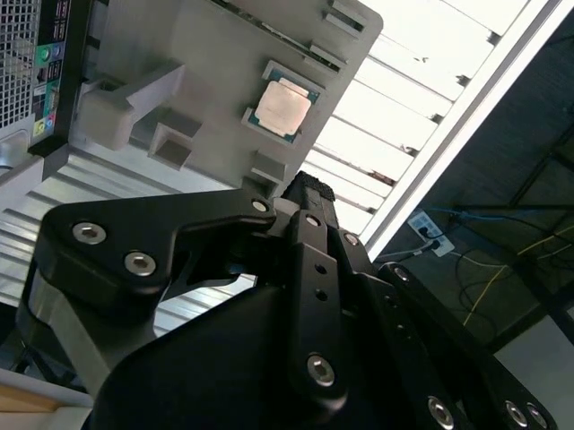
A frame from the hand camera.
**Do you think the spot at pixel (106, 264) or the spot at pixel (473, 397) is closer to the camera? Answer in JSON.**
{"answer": "spot at pixel (106, 264)"}

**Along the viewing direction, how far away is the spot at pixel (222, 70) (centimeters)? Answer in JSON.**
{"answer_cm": 32.5}

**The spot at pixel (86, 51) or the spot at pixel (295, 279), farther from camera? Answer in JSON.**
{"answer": "spot at pixel (86, 51)"}

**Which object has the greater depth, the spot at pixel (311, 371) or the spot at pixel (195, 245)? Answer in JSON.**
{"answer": "spot at pixel (195, 245)"}

